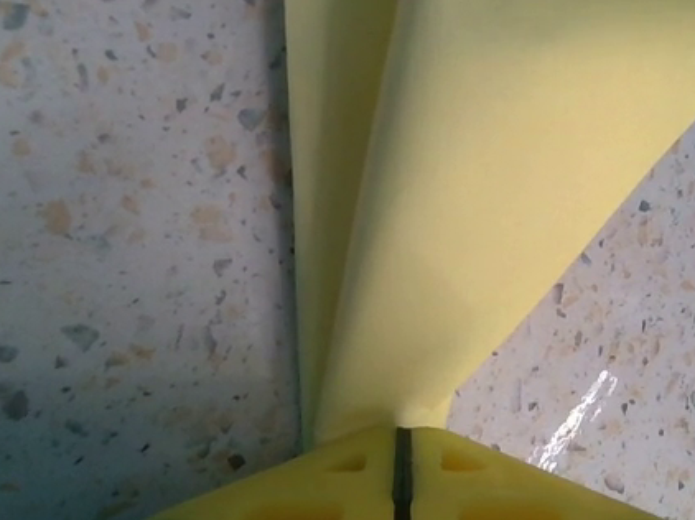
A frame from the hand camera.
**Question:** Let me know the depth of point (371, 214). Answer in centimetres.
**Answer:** Approx. 8.1 centimetres.

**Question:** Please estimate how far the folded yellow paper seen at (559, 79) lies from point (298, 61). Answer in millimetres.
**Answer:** Approx. 33 millimetres.

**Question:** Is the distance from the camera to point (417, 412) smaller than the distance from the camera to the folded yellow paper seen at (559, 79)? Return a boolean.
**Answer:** False

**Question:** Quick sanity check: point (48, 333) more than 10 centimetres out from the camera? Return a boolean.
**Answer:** False

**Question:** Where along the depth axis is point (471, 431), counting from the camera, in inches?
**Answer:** Approx. 4.1 inches.

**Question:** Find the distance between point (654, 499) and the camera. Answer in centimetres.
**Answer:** Approx. 12.5 centimetres.

